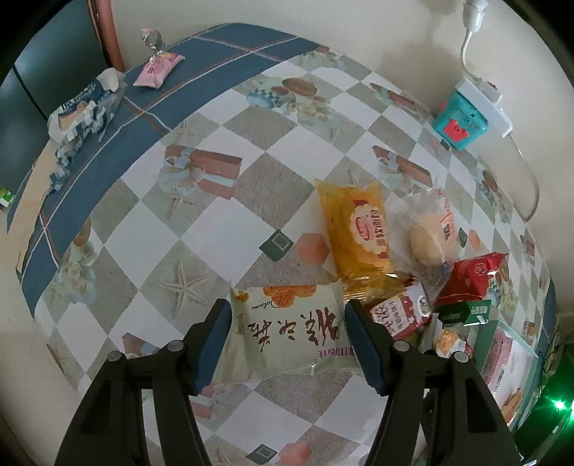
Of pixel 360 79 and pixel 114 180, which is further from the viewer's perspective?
pixel 360 79

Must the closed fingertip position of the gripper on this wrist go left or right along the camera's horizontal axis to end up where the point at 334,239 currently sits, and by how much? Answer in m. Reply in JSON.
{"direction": "right", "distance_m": 0.040}

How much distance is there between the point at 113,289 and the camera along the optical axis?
0.16m

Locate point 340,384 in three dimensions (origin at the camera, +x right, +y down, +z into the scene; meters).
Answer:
(0.049, 0.125, 0.166)

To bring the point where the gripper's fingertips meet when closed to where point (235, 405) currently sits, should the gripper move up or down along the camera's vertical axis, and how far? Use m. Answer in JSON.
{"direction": "down", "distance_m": 0.102}

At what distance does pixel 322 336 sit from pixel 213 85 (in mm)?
333

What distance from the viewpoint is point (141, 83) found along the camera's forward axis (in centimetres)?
20.9

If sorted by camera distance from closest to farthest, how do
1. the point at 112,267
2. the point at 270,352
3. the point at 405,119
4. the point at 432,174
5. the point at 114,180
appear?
the point at 270,352, the point at 112,267, the point at 114,180, the point at 432,174, the point at 405,119

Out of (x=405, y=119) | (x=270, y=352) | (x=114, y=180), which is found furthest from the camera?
(x=405, y=119)

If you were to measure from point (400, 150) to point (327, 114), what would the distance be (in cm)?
11.0

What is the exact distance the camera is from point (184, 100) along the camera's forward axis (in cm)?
22.8

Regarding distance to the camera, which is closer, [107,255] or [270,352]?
[270,352]

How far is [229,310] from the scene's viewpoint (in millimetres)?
104

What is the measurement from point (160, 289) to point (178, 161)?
13.2cm

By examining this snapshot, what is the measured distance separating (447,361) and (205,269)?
0.18m

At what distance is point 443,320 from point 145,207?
1.067ft

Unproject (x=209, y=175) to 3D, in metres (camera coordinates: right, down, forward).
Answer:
(-0.076, -0.070, 0.202)

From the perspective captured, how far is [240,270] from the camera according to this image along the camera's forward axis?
18.2 centimetres

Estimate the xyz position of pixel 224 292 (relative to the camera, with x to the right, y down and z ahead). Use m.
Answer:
(-0.052, 0.039, 0.176)

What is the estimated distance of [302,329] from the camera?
0.11m

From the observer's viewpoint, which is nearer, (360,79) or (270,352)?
(270,352)

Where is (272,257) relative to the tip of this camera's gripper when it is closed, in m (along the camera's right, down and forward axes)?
(-0.012, -0.025, 0.058)

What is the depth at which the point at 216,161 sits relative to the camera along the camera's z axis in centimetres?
20.7

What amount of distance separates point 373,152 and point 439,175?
114 mm

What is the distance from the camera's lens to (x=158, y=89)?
232 millimetres

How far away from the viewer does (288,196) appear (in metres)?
0.21

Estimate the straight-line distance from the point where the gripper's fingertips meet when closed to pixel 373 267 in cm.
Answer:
7.1
